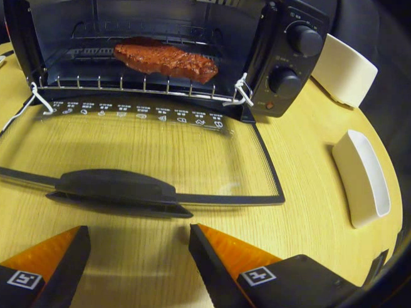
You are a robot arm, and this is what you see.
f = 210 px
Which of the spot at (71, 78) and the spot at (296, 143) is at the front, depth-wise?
spot at (71, 78)

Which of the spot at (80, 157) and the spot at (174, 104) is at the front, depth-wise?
spot at (80, 157)

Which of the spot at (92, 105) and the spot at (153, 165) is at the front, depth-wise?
spot at (153, 165)

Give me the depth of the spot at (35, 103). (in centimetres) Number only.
18.2

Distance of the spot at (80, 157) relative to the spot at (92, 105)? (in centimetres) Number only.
9.0

